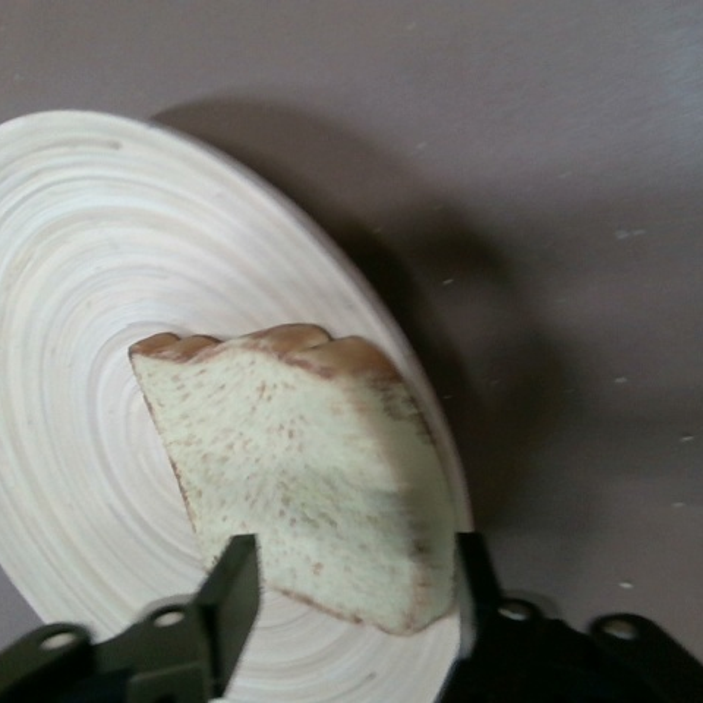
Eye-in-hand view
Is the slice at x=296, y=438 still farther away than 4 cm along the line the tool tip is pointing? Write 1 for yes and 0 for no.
0
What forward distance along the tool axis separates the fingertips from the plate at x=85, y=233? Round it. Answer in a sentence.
The forward offset of the plate at x=85, y=233 from the gripper's fingertips along the gripper's axis is 8 cm.
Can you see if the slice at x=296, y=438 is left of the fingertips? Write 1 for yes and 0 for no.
1
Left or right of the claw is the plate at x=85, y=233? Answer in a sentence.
The side of the gripper that the plate at x=85, y=233 is on is the left.
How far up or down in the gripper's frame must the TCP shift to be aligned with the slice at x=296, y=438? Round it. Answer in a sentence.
For the arm to point straight at the slice at x=296, y=438, its up/down shift in the end effector's frame is 3 cm up.
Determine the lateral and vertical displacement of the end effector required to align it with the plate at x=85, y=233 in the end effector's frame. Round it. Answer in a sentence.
To center the plate at x=85, y=233 on the tool axis, the gripper moves 12 cm left and 10 cm up.
